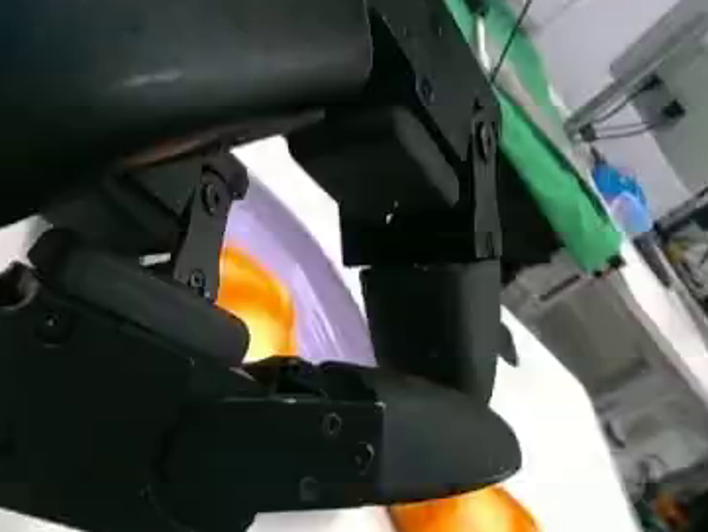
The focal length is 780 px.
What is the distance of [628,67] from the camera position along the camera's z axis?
1620mm

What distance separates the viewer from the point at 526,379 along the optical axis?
2.306ft

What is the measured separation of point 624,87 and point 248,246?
131.5 centimetres

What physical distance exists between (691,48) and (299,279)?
1332 millimetres

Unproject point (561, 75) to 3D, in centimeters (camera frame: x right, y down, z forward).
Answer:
(59.7, -54.7, 221.7)

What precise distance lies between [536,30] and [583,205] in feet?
4.24

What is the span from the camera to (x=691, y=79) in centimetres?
147.0

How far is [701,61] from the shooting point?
1475 mm

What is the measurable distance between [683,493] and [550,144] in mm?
1898

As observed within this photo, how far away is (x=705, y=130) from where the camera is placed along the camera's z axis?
138.3 cm

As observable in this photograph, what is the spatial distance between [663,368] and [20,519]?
4.220 feet

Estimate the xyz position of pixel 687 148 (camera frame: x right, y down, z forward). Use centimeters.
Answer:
(61.1, -21.6, 139.8)

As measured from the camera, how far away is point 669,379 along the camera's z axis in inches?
53.59

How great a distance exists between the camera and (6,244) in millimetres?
295

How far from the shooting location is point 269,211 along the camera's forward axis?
434 mm

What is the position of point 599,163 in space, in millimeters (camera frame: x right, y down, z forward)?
(499, -208, 1564)

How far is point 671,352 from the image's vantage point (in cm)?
125.2
